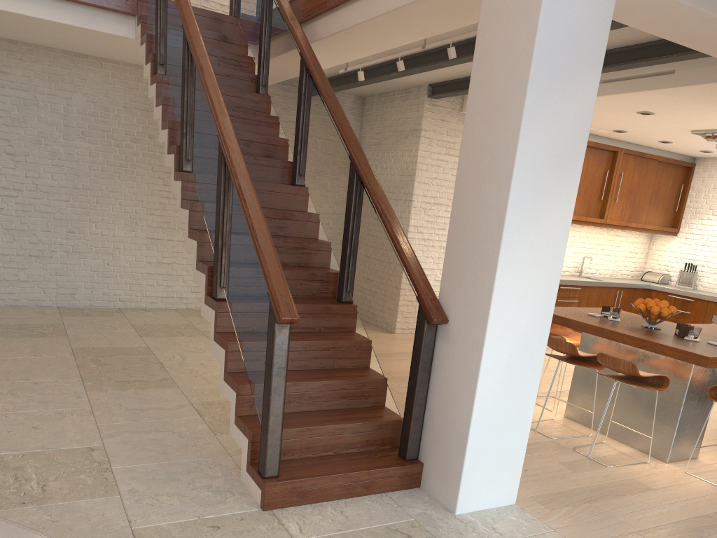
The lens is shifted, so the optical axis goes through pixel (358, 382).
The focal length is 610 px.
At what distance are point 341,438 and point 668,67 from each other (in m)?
4.34

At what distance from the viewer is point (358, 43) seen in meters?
5.05

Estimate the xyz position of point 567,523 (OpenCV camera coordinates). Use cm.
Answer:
(118, 79, 345)

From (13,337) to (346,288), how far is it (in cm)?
368

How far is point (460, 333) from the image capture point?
130 inches

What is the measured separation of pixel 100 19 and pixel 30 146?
1903mm

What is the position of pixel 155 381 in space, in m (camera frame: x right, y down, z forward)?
(-1.70, -0.01, 5.09)

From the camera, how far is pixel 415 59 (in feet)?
19.6

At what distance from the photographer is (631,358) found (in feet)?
15.6

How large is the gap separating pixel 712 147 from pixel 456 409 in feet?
23.1

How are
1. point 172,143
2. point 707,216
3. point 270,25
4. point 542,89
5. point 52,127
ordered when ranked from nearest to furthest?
point 542,89, point 172,143, point 270,25, point 52,127, point 707,216

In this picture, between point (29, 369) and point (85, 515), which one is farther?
point (29, 369)

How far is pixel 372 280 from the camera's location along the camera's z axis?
3.97 metres

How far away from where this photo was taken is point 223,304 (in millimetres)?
3802

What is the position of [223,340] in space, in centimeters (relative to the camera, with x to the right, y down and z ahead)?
(-82, -25, 370)

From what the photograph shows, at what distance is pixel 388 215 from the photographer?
148 inches

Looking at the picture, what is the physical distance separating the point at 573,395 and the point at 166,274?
5.33 meters

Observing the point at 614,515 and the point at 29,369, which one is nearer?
the point at 614,515

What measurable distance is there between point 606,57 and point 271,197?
10.1 ft

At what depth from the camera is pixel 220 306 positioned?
3.80m

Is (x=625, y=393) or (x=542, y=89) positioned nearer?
(x=542, y=89)

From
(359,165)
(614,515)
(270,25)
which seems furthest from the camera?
(270,25)

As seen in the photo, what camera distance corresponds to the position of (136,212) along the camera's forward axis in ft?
24.8
